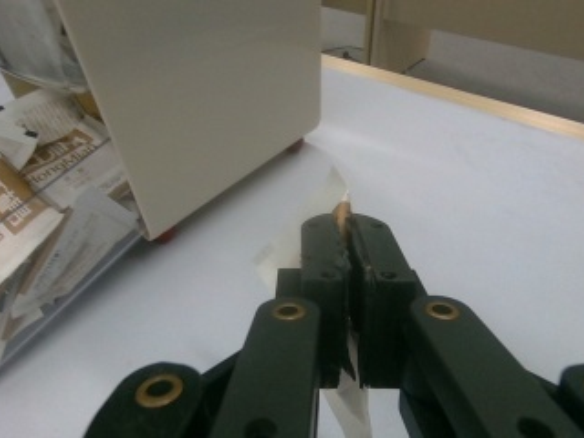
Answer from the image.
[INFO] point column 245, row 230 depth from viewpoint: 24.8 cm.
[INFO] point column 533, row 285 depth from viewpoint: 21.1 cm.
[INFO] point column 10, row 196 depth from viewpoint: 18.1 cm.
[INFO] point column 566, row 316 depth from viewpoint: 19.6 cm.
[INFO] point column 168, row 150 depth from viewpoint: 20.2 cm.
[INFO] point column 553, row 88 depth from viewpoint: 169.1 cm.
